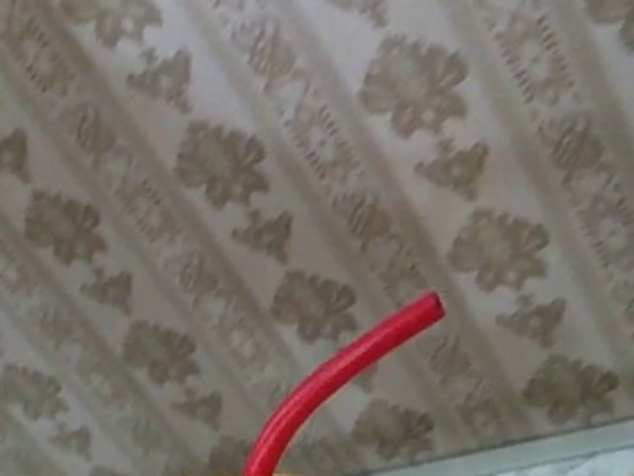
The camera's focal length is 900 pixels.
- depth to the spot at pixel (x=447, y=138) (cm): 56.7
- estimated depth of the spot at pixel (x=465, y=147) (cm): 56.8
- the spot at pixel (x=458, y=184) depth from viewpoint (cm): 58.6
- the spot at pixel (x=534, y=390) z-depth (cm): 68.4
- the spot at pixel (x=83, y=449) camera depth (cm): 81.0
- camera depth of the spot at pixel (x=406, y=101) (cm): 55.5
- camera-to-spot at pixel (x=122, y=218) distance (cm): 64.2
